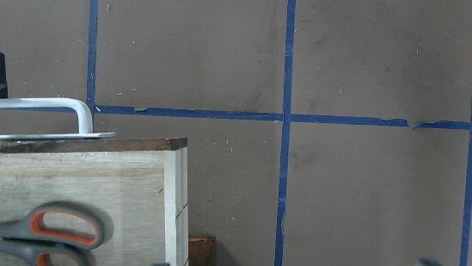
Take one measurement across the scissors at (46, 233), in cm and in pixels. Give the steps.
Real size ≈ 6.3 cm
Edge pixels: (29, 262), (67, 202)
Size in the image = sqrt((67 - 29)^2 + (262 - 202)^2) = 71 px
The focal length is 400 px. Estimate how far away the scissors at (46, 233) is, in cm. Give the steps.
Distance from the camera = focal length * real size / size in the image = 400 * 6.3 / 71 = 35.5 cm
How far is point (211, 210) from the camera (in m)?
0.50
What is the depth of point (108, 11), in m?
0.49
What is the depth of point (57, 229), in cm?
34.4
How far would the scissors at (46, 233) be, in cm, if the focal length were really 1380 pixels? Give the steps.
Distance from the camera = focal length * real size / size in the image = 1380 * 6.3 / 71 = 122.5 cm
